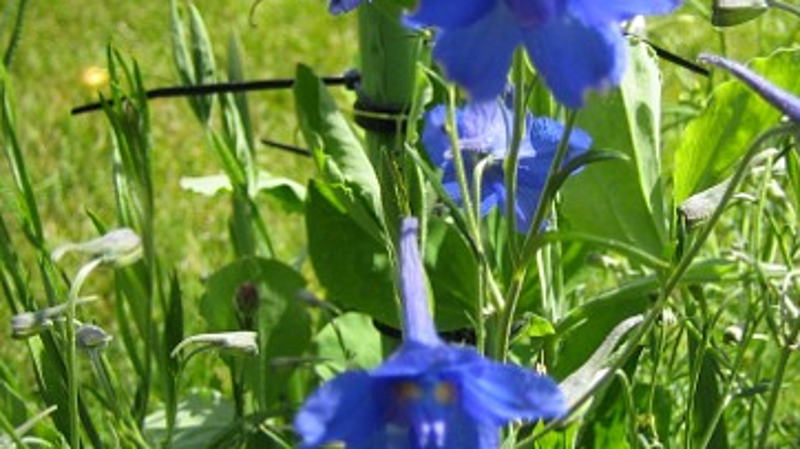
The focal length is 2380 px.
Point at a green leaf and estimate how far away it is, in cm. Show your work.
Position in the image: (630, 175)
Edges: (615, 239), (635, 43)
Apparent size = sqrt((635 - 615)^2 + (239 - 43)^2) = 197 px
Physical size ≈ 3.7 cm
Distance from the camera = focal length * physical size / apparent size = 2380 * 3.7 / 197 = 44.7 cm
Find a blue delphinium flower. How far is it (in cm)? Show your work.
Position in the image: (423, 403)
Edges: (301, 439), (551, 379)
Apparent size = sqrt((551 - 301)^2 + (439 - 379)^2) = 257 px
Physical size ≈ 3.6 cm
Distance from the camera = focal length * physical size / apparent size = 2380 * 3.6 / 257 = 33.3 cm
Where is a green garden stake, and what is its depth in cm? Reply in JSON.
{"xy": [381, 12], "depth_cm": 47.1}
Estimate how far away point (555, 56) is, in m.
0.32
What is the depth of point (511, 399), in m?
0.32
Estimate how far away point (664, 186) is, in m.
0.47
